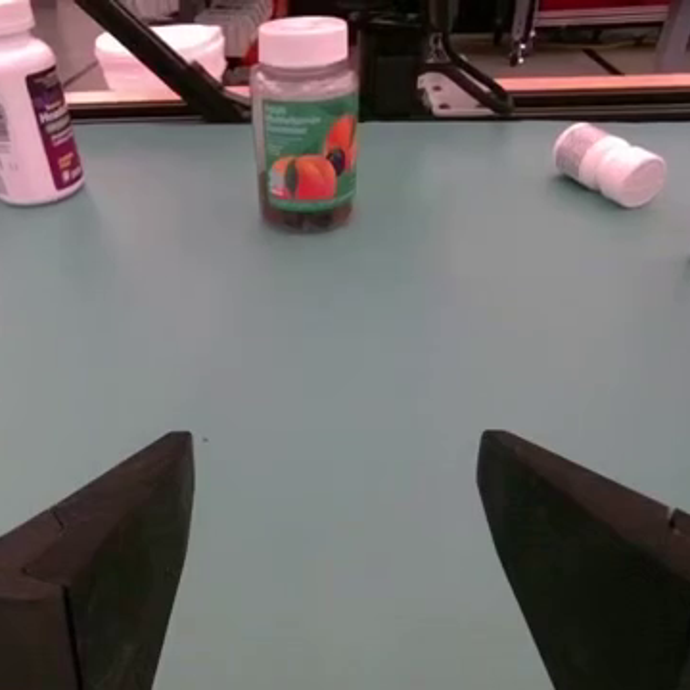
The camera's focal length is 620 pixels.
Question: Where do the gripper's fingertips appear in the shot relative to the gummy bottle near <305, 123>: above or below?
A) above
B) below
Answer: B

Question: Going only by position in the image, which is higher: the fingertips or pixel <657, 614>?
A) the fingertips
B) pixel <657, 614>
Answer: A

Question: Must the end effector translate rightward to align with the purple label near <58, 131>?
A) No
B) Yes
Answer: A

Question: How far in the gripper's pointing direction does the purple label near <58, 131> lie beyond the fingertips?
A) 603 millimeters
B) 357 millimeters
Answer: B

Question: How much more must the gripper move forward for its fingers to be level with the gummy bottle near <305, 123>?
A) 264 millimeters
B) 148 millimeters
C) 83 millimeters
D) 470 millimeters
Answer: A

